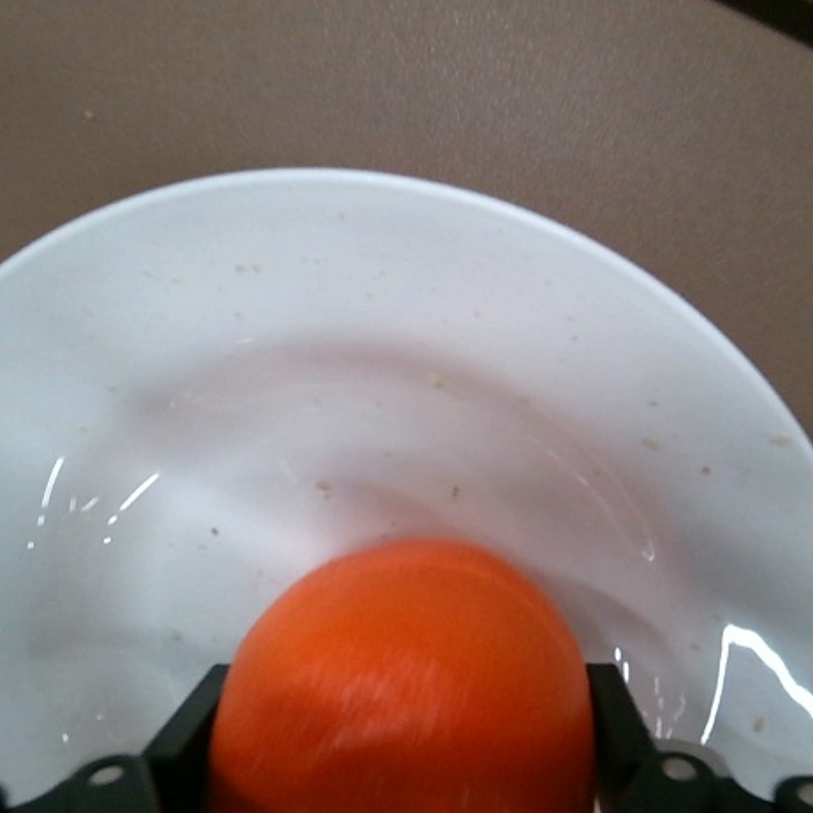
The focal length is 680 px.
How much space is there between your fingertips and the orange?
around 57 mm
